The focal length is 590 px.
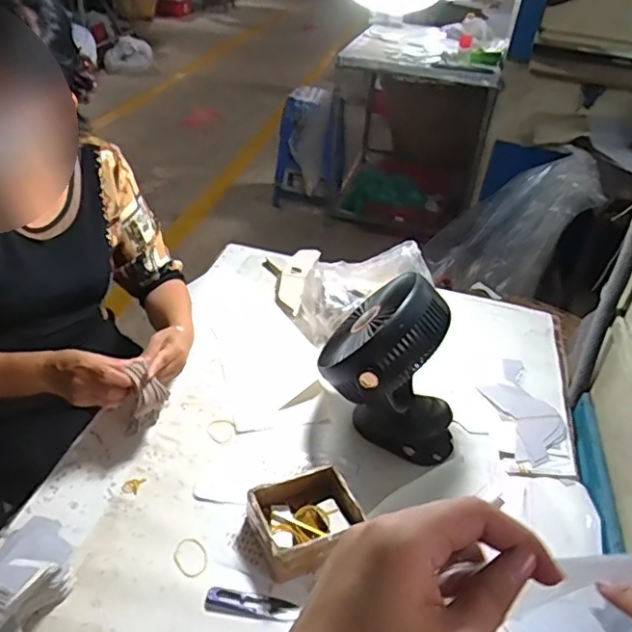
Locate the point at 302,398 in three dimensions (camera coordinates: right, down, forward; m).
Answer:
(-0.024, 0.152, 1.084)

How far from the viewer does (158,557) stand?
72.4 centimetres

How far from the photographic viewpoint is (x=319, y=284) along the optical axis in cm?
97.3

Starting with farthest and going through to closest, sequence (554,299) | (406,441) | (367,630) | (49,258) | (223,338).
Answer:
(554,299)
(223,338)
(49,258)
(406,441)
(367,630)

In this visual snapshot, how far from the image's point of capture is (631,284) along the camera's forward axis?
2.873 ft

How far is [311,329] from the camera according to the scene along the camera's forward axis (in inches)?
39.67

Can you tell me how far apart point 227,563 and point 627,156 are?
7.358 feet

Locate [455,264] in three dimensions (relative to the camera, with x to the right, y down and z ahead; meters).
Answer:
(0.643, -0.238, 2.705)

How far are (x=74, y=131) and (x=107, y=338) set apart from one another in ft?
1.28

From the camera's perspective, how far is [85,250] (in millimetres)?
995

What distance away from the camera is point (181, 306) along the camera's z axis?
0.98m

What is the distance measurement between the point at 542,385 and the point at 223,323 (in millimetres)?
617

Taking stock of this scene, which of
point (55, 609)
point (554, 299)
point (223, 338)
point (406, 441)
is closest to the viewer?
point (55, 609)

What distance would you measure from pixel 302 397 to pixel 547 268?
1781mm

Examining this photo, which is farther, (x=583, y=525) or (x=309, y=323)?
(x=309, y=323)

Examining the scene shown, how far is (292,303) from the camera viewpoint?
1.10 meters

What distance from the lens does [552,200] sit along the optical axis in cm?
225.7

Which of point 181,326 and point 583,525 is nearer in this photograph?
point 583,525

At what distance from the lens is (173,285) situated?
105.0 centimetres

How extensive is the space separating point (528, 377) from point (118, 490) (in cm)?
70.5

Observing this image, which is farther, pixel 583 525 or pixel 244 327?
pixel 244 327

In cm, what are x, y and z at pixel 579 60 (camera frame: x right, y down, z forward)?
(113.9, -110.6, 253.3)
